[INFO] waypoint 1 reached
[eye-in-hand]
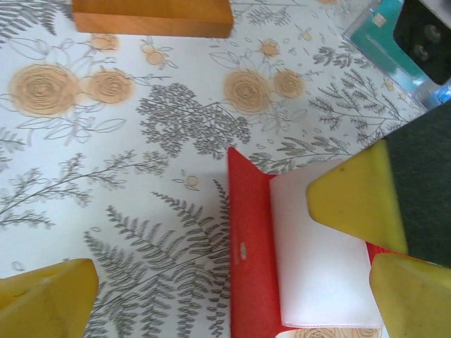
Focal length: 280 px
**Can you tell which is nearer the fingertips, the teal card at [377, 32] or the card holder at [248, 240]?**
card holder

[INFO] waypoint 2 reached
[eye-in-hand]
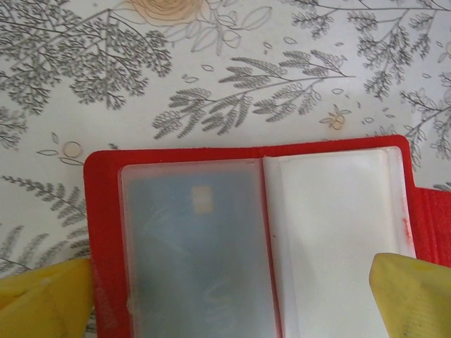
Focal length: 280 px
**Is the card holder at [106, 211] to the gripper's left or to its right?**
left

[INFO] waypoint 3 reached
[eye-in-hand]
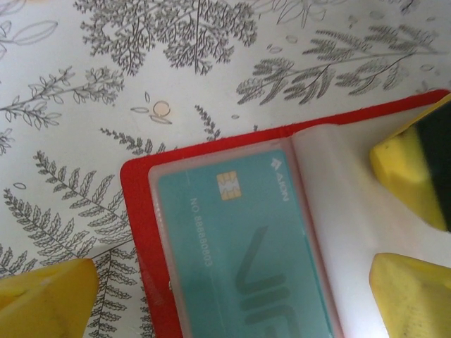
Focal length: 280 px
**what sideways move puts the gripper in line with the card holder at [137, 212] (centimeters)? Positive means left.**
3.9

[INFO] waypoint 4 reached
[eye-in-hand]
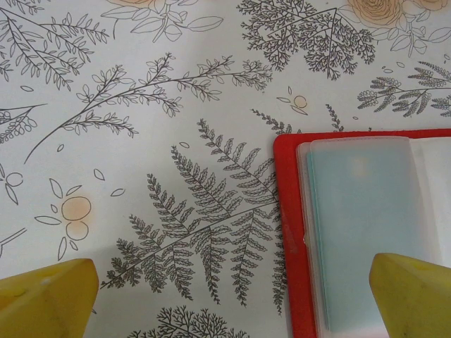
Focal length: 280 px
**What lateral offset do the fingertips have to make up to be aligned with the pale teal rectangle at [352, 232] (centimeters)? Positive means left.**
-5.9

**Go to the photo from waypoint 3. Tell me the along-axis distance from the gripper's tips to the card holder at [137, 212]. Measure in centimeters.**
2.4

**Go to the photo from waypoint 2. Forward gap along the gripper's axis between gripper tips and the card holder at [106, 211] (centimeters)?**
2.3

